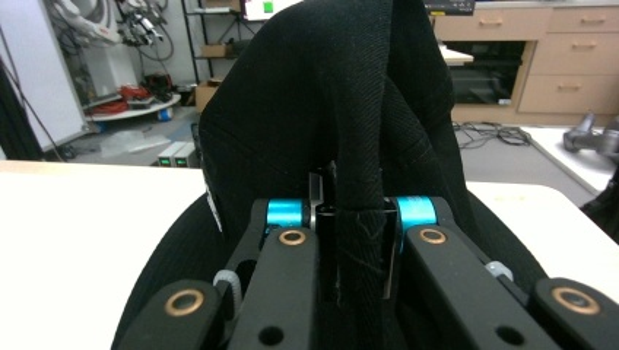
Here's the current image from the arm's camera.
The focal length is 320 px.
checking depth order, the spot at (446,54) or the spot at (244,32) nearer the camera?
the spot at (446,54)
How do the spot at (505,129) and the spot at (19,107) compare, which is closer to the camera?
the spot at (19,107)
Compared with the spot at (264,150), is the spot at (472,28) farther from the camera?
yes
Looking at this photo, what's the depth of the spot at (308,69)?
about 0.09 m
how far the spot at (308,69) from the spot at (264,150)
about 0.03 m
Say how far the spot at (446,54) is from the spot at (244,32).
about 2.28 m
